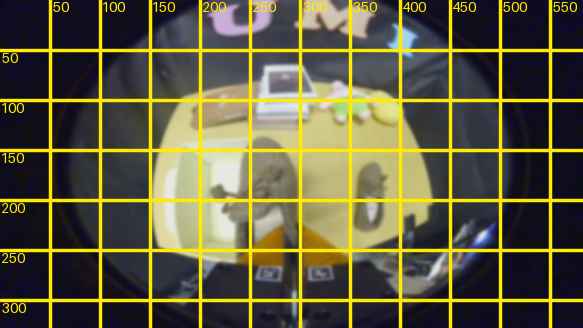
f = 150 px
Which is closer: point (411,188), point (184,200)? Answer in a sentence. Checking point (411,188) against point (184,200), the one with less depth is point (184,200).
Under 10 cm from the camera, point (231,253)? Nope.
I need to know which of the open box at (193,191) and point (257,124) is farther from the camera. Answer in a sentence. Comparing point (257,124) and the open box at (193,191), the more distant object is point (257,124).
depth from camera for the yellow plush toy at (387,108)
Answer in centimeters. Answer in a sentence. The image puts the yellow plush toy at (387,108) at a depth of 48.6 cm.
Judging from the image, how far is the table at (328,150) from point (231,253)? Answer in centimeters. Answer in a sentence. As the crow flies, the table at (328,150) to point (231,253) is 44.6 cm.
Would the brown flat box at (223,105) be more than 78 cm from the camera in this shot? Nope.
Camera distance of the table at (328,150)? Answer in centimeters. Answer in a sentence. The image puts the table at (328,150) at a depth of 48.8 cm.
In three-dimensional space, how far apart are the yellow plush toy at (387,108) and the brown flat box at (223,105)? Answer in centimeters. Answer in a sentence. The distance from the yellow plush toy at (387,108) to the brown flat box at (223,105) is 64.7 cm.
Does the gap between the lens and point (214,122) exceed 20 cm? Yep.
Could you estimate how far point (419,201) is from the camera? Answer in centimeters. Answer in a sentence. The distance between the camera and point (419,201) comes out to 43.5 cm.
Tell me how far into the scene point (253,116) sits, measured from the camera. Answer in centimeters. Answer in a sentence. Relative to the camera, point (253,116) sits at a depth of 45.8 cm.
